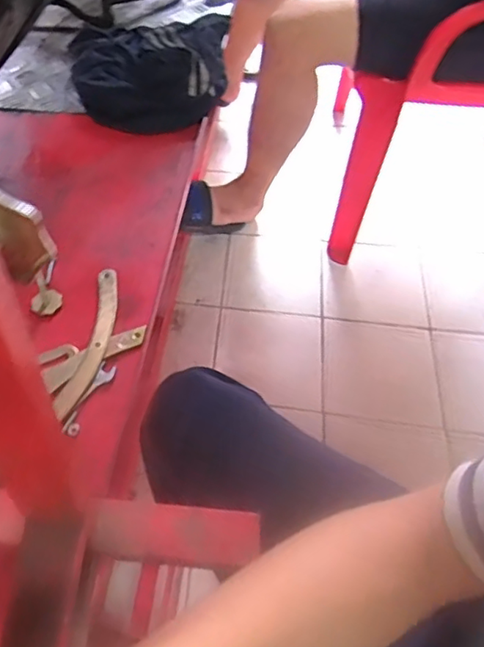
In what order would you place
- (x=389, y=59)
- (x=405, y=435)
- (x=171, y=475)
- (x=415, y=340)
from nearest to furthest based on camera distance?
(x=171, y=475) < (x=389, y=59) < (x=405, y=435) < (x=415, y=340)

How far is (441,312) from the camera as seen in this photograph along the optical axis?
125.5 cm

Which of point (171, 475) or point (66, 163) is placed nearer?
point (171, 475)

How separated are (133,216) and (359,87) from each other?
0.530 metres

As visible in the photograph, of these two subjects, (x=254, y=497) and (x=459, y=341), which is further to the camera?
(x=459, y=341)

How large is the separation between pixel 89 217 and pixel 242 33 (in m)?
0.820

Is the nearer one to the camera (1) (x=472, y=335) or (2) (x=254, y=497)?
(2) (x=254, y=497)

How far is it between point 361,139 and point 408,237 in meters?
0.335

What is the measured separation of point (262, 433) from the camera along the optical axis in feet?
1.917

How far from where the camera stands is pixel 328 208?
4.637ft

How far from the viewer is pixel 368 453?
42.04 inches

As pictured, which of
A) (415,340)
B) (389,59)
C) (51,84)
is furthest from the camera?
(415,340)

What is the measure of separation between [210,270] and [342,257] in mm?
287

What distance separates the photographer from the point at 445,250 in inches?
53.23

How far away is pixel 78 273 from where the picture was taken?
64.7 centimetres

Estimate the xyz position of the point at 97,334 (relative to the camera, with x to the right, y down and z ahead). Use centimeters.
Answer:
(-15.2, 0.9, 59.5)

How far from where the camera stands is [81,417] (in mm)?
554

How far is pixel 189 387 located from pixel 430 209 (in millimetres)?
1097

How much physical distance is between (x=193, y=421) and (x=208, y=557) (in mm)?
124

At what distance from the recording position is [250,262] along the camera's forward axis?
134.1 cm

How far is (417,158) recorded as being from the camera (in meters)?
1.550

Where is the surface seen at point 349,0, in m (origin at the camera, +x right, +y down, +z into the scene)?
(0.171, -0.519, 0.900)

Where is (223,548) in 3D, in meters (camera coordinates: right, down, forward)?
(-0.019, 0.167, 0.483)
